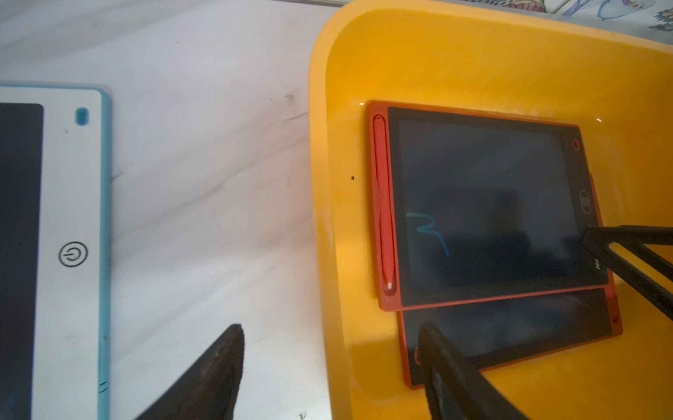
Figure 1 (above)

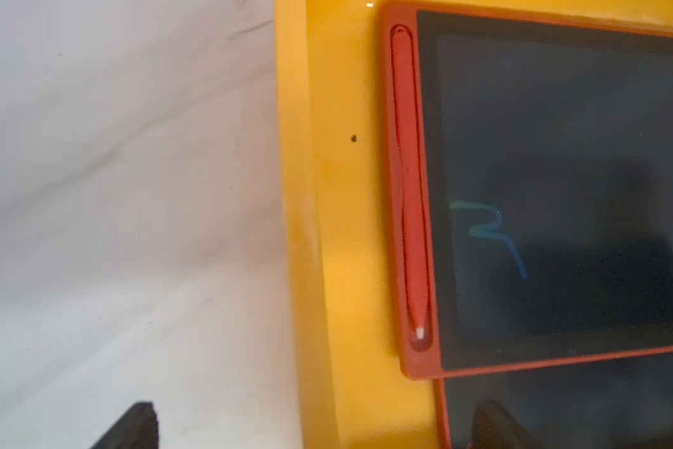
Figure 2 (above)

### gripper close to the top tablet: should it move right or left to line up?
Right.

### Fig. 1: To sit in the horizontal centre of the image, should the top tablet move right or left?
Left.

